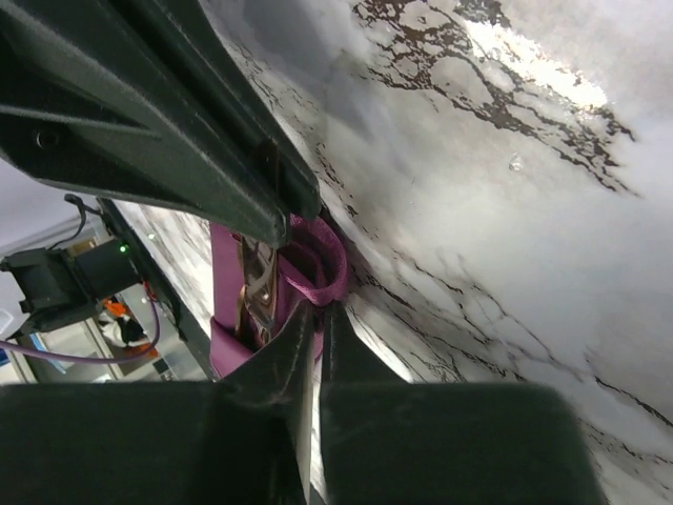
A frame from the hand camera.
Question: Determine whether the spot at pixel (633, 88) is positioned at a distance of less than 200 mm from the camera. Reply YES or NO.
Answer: YES.

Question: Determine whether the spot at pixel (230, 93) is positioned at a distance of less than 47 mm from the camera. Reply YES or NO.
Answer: NO.

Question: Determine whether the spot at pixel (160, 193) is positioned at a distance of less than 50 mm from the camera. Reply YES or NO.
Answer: NO.

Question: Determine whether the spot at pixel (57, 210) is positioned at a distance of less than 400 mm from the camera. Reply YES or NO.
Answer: NO.

